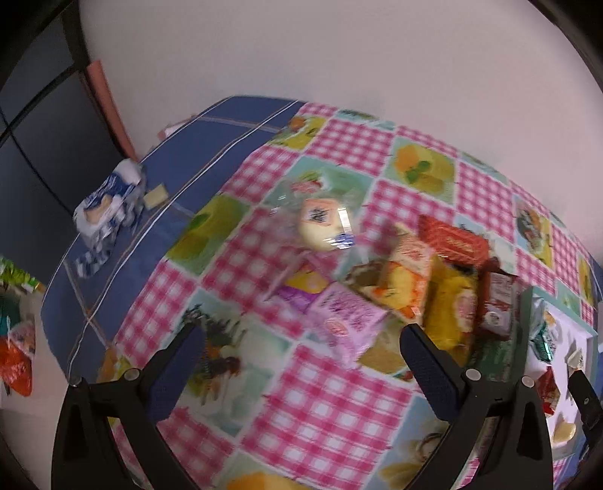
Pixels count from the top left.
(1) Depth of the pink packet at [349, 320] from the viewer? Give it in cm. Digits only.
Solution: 18.1
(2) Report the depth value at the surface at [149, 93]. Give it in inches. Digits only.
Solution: 23.1
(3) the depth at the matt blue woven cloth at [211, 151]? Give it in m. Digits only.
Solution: 0.360
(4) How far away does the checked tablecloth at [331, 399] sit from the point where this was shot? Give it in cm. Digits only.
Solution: 18.0
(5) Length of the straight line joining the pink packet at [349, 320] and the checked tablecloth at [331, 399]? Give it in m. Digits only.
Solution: 0.077
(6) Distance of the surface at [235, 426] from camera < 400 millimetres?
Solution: yes
